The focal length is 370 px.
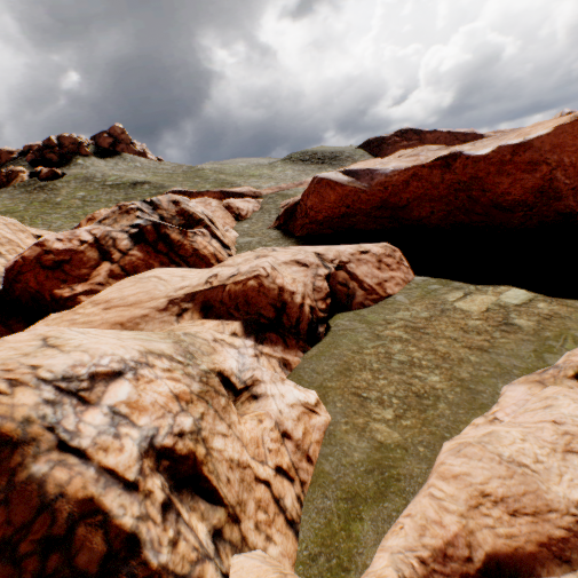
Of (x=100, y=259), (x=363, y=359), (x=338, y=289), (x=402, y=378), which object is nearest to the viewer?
(x=402, y=378)

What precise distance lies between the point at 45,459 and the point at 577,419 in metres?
12.6

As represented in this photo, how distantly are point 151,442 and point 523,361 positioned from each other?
15.6 meters

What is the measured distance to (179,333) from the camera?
13.4 metres

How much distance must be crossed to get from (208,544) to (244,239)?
97.7ft

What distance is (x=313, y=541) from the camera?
33.1ft

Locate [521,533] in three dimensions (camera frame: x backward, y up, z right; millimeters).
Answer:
(-8237, -5135, 4880)

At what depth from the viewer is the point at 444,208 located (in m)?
31.0

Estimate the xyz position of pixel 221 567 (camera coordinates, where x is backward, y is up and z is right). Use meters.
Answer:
(-7.26, -5.27, -1.30)

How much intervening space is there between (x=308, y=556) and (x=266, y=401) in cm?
460

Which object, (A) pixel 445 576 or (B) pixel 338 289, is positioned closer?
(A) pixel 445 576

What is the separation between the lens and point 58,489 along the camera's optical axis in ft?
19.6

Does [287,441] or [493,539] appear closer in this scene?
[493,539]

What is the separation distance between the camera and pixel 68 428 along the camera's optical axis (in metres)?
6.64

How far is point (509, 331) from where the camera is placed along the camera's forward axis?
725 inches

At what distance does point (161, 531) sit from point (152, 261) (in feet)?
66.7

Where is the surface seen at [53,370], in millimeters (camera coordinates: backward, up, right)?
(-7382, -1638, -4803)

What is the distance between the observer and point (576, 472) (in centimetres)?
917

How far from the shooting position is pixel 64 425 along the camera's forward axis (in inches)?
261

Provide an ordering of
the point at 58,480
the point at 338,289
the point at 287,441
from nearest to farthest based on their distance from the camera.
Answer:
the point at 58,480 → the point at 287,441 → the point at 338,289

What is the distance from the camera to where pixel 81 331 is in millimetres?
10738

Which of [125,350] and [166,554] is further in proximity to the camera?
[125,350]

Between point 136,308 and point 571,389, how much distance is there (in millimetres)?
18208
